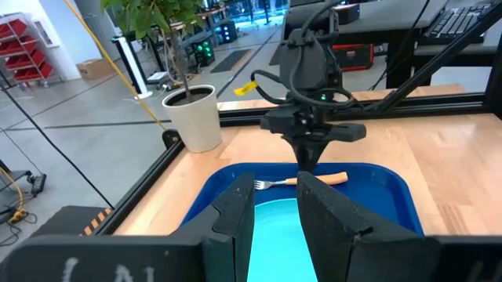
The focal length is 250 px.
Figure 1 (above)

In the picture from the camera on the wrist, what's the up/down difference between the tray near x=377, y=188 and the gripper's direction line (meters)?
down: 0.162 m
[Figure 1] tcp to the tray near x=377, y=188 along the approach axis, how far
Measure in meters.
approx. 0.280 m
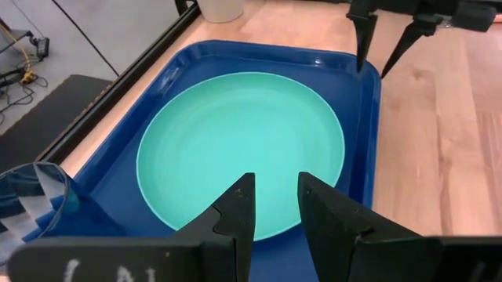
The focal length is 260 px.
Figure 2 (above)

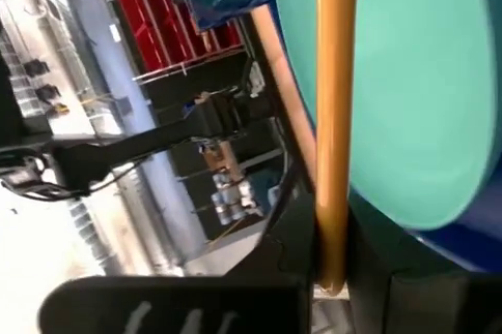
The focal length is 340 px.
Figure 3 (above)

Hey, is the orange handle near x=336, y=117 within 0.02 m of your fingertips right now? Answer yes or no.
no
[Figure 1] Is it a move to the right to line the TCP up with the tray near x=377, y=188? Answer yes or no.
yes
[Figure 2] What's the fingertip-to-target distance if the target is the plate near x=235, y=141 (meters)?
approx. 0.247 m
